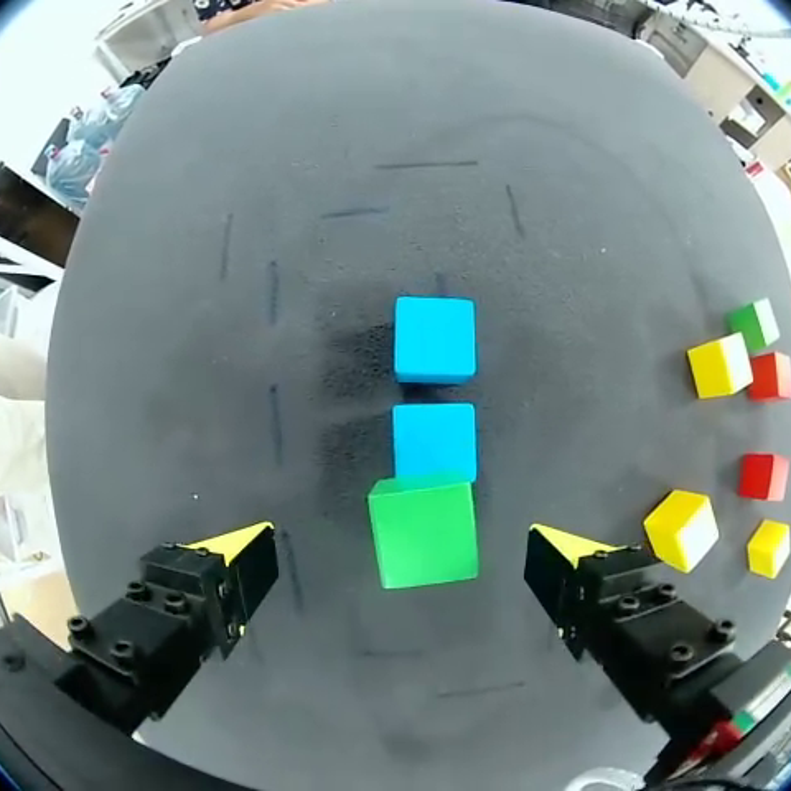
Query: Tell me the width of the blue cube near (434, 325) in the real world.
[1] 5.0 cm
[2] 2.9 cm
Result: [2]
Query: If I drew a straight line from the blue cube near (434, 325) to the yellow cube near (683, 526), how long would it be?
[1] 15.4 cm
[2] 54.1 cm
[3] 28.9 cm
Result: [1]
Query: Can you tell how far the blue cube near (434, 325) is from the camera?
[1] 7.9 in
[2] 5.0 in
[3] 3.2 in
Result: [2]
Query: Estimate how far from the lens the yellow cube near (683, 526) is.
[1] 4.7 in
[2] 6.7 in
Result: [1]
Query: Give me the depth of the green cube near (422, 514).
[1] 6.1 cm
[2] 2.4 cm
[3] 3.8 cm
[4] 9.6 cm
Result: [4]
